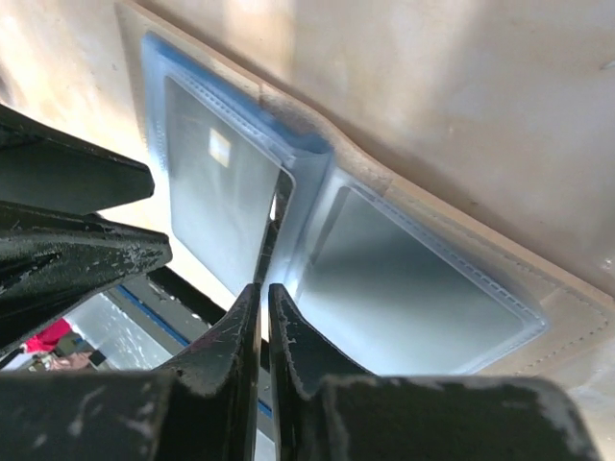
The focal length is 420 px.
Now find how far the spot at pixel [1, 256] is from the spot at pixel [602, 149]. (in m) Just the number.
0.135
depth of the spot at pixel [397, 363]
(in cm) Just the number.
13.6
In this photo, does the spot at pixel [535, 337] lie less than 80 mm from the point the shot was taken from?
No
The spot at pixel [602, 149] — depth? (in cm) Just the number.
7.7
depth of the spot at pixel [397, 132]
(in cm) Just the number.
9.9
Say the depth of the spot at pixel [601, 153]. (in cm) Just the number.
7.7
